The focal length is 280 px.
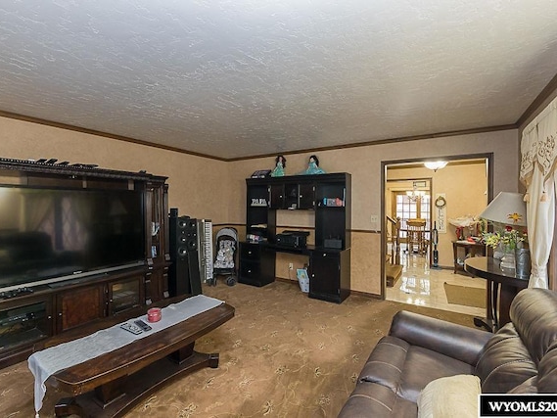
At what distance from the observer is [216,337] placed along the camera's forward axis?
3.03m

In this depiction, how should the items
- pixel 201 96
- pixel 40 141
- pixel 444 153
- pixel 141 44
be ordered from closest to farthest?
pixel 141 44 < pixel 201 96 < pixel 40 141 < pixel 444 153

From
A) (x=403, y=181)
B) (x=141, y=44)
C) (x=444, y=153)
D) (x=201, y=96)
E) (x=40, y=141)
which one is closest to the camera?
(x=141, y=44)

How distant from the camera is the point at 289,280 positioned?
534 centimetres

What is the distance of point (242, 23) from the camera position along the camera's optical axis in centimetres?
159

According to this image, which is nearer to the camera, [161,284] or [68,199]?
[68,199]

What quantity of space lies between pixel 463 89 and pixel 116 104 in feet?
10.9

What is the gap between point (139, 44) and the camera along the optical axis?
1781 millimetres

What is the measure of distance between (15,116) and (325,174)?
405 cm

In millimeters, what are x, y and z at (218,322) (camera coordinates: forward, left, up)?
(2398, 522, -991)

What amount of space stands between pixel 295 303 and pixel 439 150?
10.1ft

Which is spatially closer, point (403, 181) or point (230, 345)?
point (230, 345)

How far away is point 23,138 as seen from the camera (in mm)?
3155

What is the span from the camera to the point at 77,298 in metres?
3.01

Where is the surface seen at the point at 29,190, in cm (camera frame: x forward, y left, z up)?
(280, 256, 19)

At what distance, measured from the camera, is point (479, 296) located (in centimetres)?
463

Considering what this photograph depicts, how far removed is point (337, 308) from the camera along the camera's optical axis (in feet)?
13.1

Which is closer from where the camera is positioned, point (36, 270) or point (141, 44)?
point (141, 44)

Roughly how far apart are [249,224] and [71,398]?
3820 millimetres

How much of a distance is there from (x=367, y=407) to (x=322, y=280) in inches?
124

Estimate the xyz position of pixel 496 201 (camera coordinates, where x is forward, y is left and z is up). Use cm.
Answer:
(300, -235, 8)

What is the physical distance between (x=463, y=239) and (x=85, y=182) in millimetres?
7637

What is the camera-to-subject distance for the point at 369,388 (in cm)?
144
